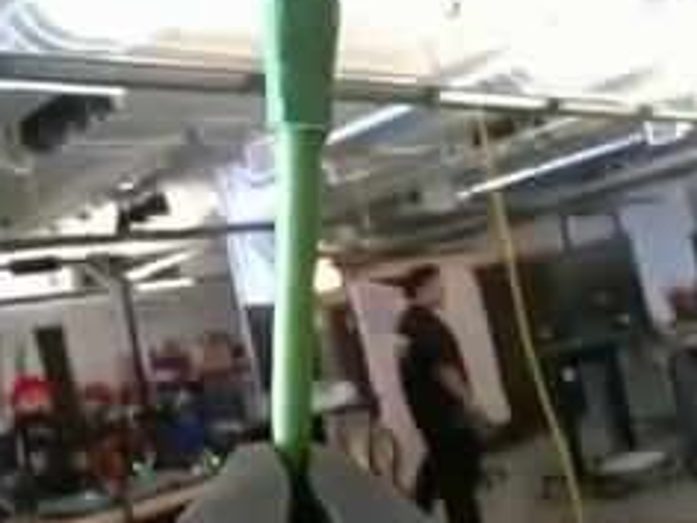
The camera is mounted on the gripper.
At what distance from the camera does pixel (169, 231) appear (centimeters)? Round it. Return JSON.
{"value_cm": 556}
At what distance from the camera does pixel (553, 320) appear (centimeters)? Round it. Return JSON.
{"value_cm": 574}
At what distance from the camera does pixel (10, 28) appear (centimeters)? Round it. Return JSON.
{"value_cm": 334}
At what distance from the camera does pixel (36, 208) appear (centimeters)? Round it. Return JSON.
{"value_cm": 546}
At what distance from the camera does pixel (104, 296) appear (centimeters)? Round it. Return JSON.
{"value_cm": 542}
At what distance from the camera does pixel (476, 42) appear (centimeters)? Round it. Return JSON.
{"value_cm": 544}
